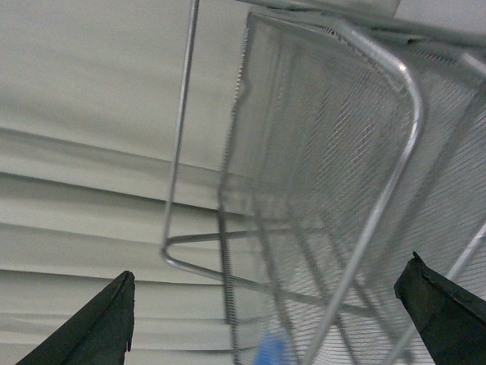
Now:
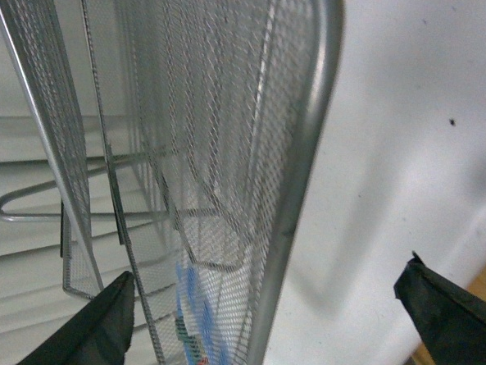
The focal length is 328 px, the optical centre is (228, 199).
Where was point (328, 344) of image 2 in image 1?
out of view
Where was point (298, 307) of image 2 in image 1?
out of view
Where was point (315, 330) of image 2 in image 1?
out of view
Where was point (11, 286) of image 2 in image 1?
hidden
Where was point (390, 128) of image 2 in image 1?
out of view
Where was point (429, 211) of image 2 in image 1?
out of view
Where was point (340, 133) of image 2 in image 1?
out of view
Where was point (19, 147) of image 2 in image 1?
[176, 190]
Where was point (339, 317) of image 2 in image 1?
out of view
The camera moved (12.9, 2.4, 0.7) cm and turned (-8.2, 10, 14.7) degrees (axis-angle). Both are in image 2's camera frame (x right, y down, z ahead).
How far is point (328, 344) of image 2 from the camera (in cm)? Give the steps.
Match in image 1: out of view, so can't triangulate
Estimated depth ≈ 24.6 cm
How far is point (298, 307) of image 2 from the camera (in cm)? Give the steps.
Match in image 1: out of view, so can't triangulate
Estimated depth ≈ 27.7 cm
